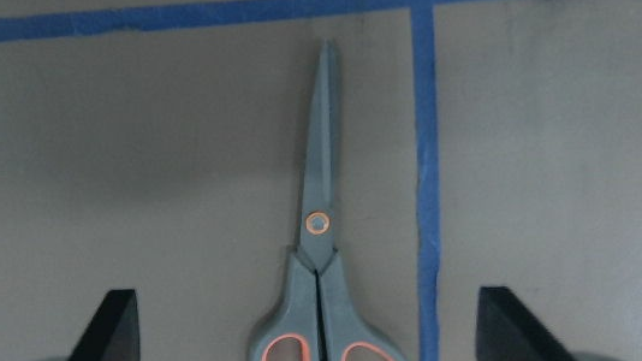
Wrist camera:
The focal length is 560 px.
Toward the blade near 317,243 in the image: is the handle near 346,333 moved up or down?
Up
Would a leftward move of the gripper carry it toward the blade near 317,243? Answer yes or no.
No
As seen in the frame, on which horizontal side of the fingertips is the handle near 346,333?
Right
